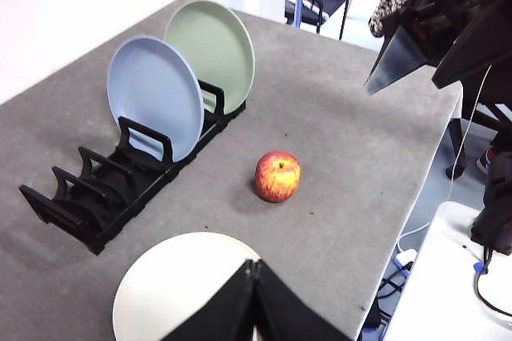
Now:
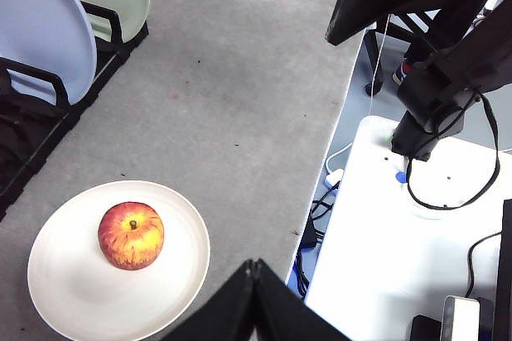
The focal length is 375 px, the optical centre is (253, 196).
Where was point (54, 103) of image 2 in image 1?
[160, 159]
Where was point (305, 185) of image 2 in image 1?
[375, 262]
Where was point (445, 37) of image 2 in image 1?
out of view
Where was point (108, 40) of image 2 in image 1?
[212, 111]
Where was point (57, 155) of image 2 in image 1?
[154, 202]
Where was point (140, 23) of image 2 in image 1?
[241, 99]
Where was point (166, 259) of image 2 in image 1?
hidden
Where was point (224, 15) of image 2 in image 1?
[313, 97]
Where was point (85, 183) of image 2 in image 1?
[173, 230]
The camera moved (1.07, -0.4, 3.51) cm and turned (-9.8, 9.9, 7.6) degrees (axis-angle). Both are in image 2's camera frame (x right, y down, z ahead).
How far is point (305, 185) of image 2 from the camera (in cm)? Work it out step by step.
Match in image 1: (375, 262)
Lens distortion: small
With the camera's turn undone = (375, 262) rotated by (9.8, -9.9, -7.6) degrees = (309, 184)
Parallax in x = 309 - 305 = 4 px, too small to triangulate
Depth ≈ 53.2 cm
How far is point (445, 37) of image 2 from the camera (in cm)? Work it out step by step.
Match in image 1: out of view, so can't triangulate
Depth ≈ 141.0 cm
